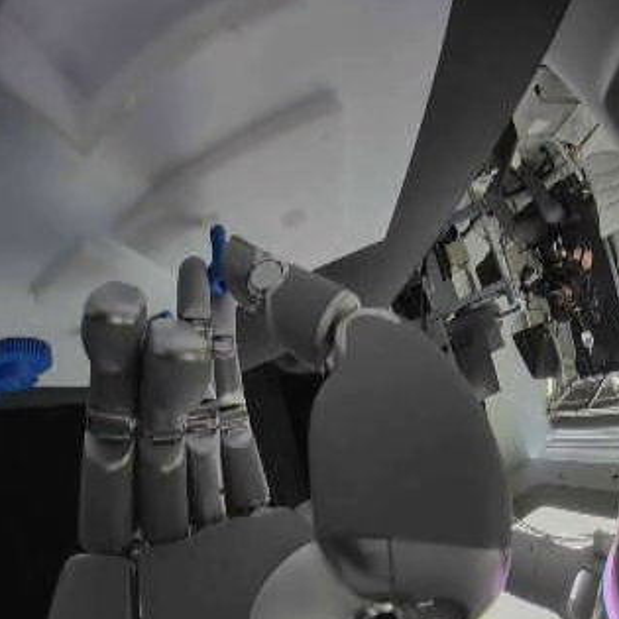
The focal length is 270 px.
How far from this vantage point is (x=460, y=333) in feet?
4.113

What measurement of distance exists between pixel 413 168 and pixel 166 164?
0.157 m

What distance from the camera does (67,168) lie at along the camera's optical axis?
67 mm

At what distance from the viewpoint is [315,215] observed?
0.174 metres

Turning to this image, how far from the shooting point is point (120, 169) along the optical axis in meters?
0.083

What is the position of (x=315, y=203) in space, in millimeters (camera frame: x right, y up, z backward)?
(4, 53, -162)

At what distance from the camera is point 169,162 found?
9.3 cm

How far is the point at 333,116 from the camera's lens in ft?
0.360

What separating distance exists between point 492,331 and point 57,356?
1.623m

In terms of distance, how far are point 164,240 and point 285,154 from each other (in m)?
0.072

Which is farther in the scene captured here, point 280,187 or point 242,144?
point 280,187

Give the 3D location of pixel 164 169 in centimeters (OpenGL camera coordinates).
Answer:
(-5.8, 4.9, -9.5)

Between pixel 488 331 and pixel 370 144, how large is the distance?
1.457 meters

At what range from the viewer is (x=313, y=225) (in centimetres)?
18.4

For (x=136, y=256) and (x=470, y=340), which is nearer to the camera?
(x=136, y=256)

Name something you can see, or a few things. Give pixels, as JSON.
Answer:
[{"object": "blue toothed gear", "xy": [12, 366]}, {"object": "small blue peg", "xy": [217, 260]}]

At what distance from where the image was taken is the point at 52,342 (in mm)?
146

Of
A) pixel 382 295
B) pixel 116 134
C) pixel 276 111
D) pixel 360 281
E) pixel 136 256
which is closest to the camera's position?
pixel 116 134
